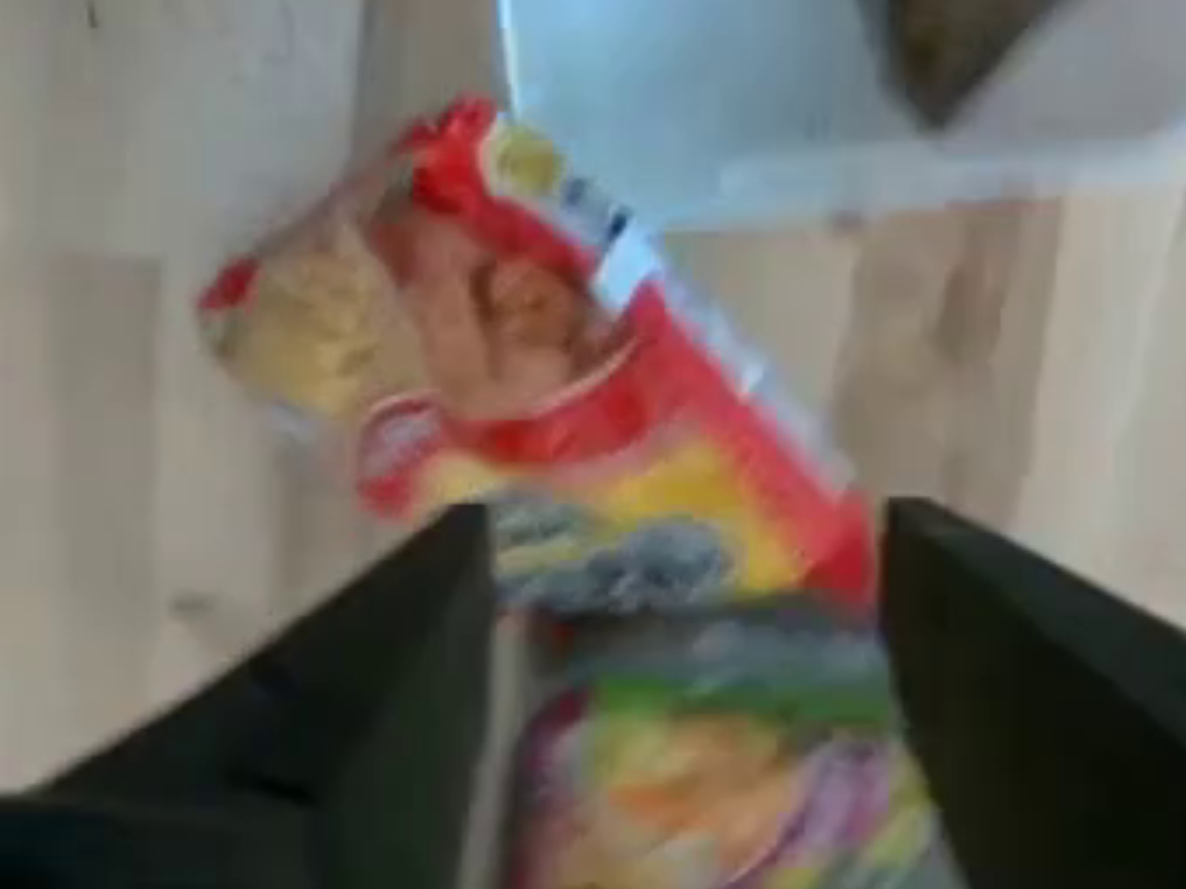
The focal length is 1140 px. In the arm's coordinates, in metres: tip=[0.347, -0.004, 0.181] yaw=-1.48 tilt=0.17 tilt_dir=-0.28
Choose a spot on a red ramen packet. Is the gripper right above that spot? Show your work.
Red ramen packet: pixel (481, 341)
Where the gripper would land: (634, 374)
Offset right in the picture ≈ -0.027 m
Offset up in the picture ≈ 0.005 m
Picture right, in the arm's axes = (cos(yaw), sin(yaw)) = (cos(-1.48), sin(-1.48)) = (0.091, -0.996)
Picture up, in the arm's axes = (-sin(yaw), cos(yaw)) = (0.996, 0.091)
Move = offset right × picture right + offset up × picture up = -0.027 × (0.091, -0.996) + 0.005 × (0.996, 0.091) = (0.003, 0.027) m
New position = tip + move = (0.347, -0.004) + (0.003, 0.027) = (0.350, 0.023) m
Distance to move = √(0.003² + 0.027²) = 0.027 m
Lined up (within 0.02 m)? 0.027 ≥ 0.02, so no
